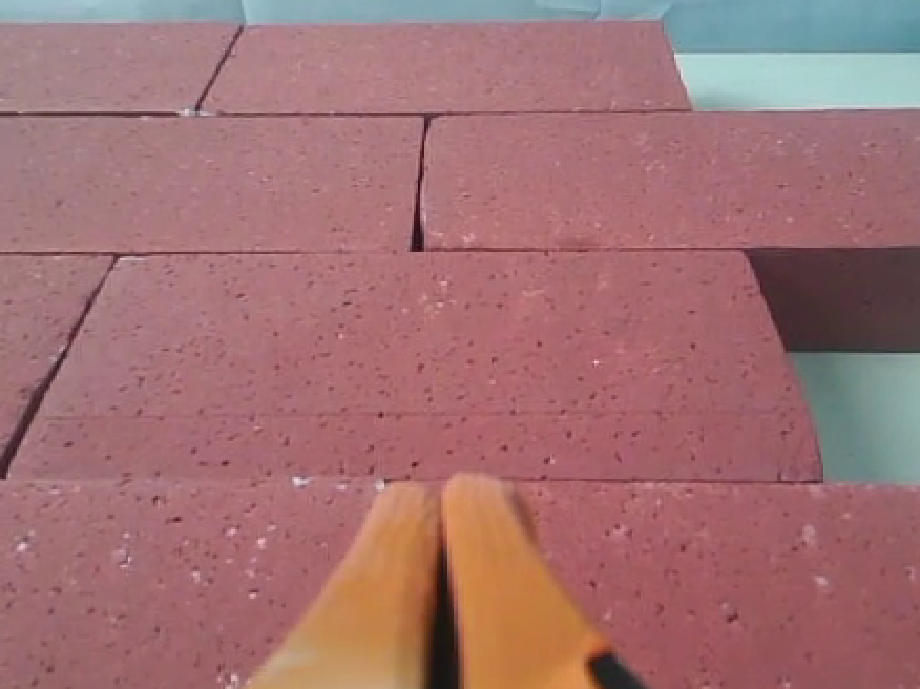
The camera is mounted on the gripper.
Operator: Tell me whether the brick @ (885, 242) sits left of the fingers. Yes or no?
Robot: No
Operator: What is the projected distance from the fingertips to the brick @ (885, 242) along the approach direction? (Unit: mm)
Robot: 267 millimeters
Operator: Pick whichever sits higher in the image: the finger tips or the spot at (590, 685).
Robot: The finger tips
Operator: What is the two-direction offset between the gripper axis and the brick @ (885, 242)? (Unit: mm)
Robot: Right by 166 millimeters; down by 50 millimeters
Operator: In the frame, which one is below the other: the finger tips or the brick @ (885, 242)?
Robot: The finger tips
